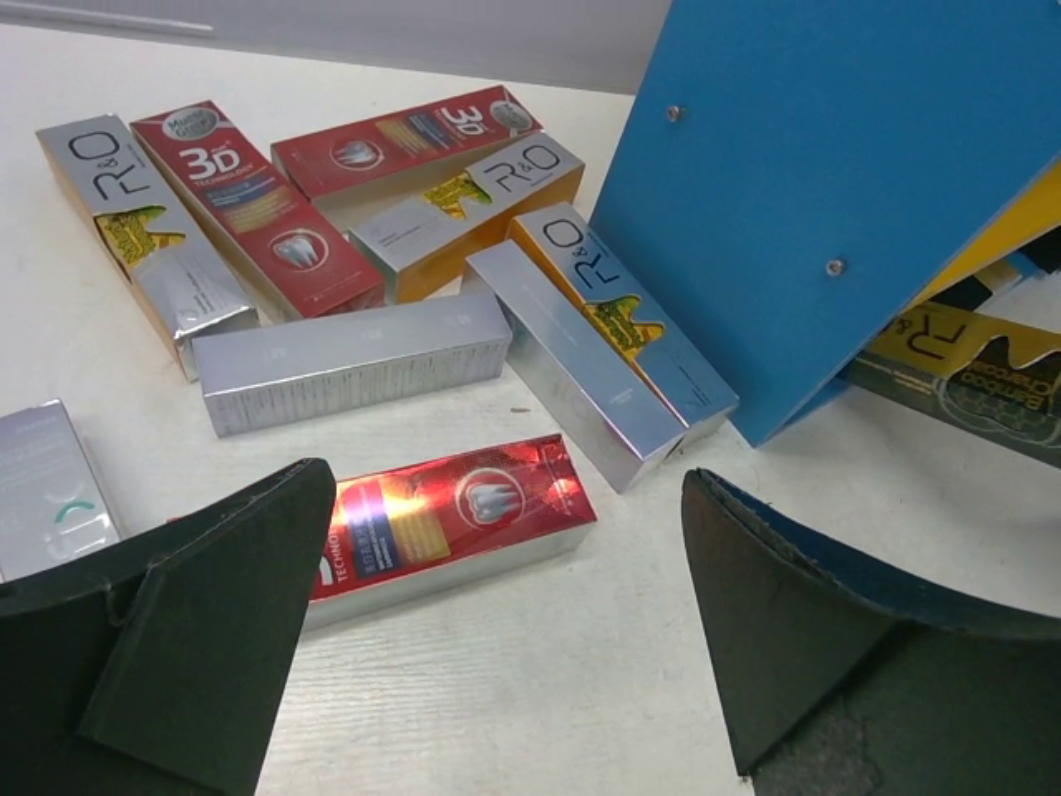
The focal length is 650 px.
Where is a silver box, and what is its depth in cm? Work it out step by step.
Location: (282, 373)
Edges: (203, 389), (507, 328)
Apparent span = √((507 − 203)² + (389 − 328)²) = 310 px
Real span ≈ 16.4 cm
Depth = focal length × real span / apparent span = 650 × 16.4 / 310 = 34.4 cm
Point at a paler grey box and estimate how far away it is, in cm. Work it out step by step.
Location: (183, 282)
Edges: (112, 258), (185, 209)
Apparent span = √((185 − 112)² + (258 − 209)²) = 88 px
Real span ≈ 4.9 cm
Depth = focal length × real span / apparent span = 650 × 4.9 / 88 = 36.2 cm
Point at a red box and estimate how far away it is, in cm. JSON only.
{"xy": [262, 224], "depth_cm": 39.1}
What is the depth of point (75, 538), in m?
0.276
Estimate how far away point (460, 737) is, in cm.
30.0
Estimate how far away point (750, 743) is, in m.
0.105
